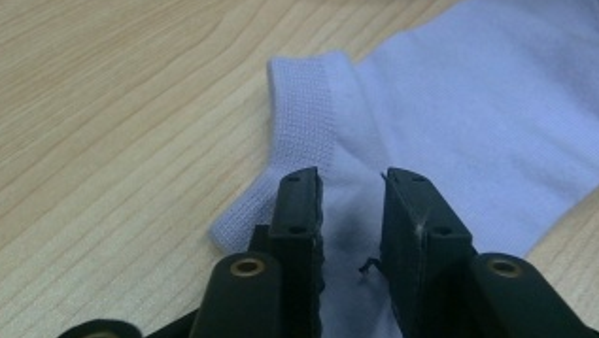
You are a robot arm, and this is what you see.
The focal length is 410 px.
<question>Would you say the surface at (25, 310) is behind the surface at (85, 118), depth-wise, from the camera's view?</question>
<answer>nope</answer>
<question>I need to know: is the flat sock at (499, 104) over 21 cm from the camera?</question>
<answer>nope</answer>
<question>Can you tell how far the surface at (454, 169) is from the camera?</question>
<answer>The z-distance from the camera to the surface at (454, 169) is 11.8 cm.</answer>
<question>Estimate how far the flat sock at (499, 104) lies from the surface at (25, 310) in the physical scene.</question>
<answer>Between the surface at (25, 310) and the flat sock at (499, 104), the distance is 15.1 cm.</answer>
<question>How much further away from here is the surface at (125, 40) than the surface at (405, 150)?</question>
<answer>The distance from the camera to the surface at (125, 40) exceeds that to the surface at (405, 150) by 3.4 cm.</answer>
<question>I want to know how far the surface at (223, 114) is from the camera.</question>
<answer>Measured from the camera, the surface at (223, 114) is 13.8 cm away.</answer>
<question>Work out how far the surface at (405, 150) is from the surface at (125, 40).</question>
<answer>The Euclidean distance from the surface at (405, 150) to the surface at (125, 40) measures 11.0 cm.</answer>
